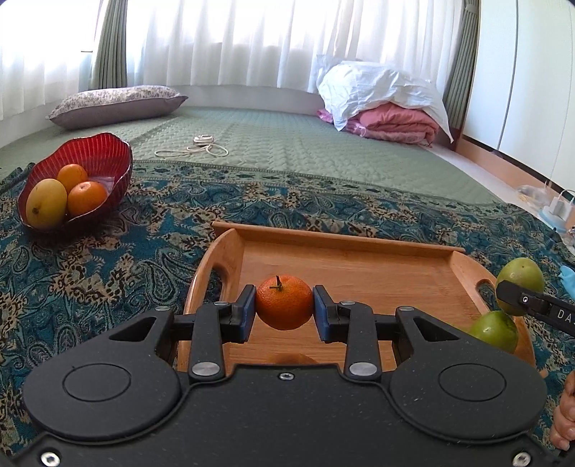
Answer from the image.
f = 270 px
* **the spot at pixel (449,55) depth estimate:** 1270 mm.
* **the spot at pixel (162,28) vs the spot at pixel (77,286) closest:** The spot at pixel (77,286).
* **lens-to-spot at pixel (190,102) distance:** 1412 mm.
* **nearest to cam (the spot at pixel (482,241)|the spot at pixel (206,28)):** The spot at pixel (482,241).
